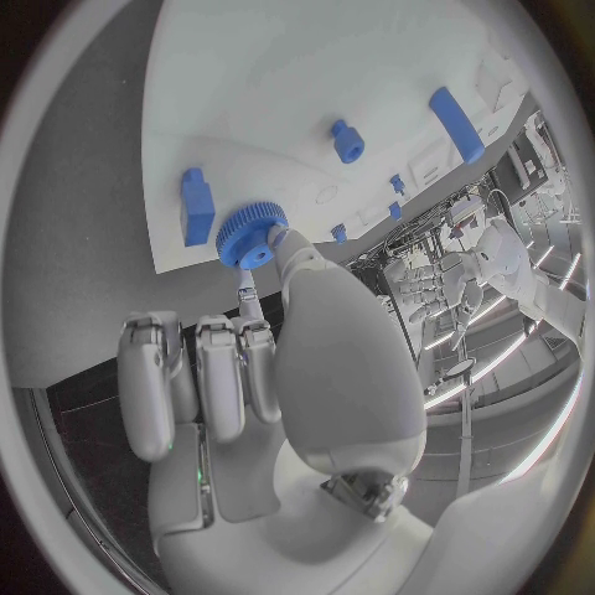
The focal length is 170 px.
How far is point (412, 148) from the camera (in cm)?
11.6
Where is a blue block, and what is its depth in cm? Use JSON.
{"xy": [197, 205], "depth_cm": 6.3}
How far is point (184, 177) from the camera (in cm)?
6.6
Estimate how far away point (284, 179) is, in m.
0.11
